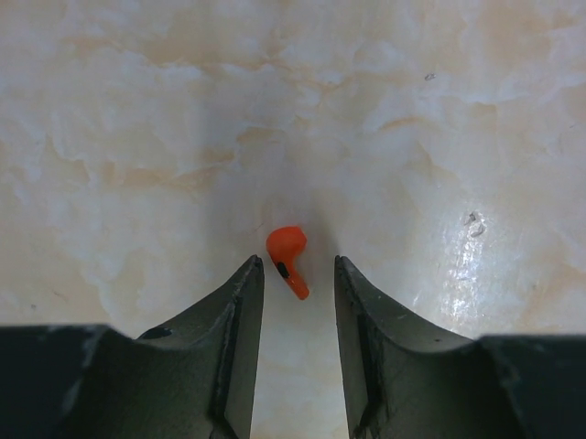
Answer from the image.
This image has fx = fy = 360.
the point at <432, 248> distance from viewpoint	14.8cm.
the point at <153, 227> farther than the point at <28, 368> by	12.2cm.
distance between the point at <167, 116> and the point at <432, 248>	12.1cm.
depth at the point at <385, 251>	14.9cm.
the point at <116, 183> to the point at <464, 128> dist	14.3cm.
estimated depth of the point at <167, 116>	14.4cm.
estimated 3D distance, the point at <153, 227> to the point at <385, 251>	10.0cm.
the point at <464, 128> distance from viewpoint	13.7cm.
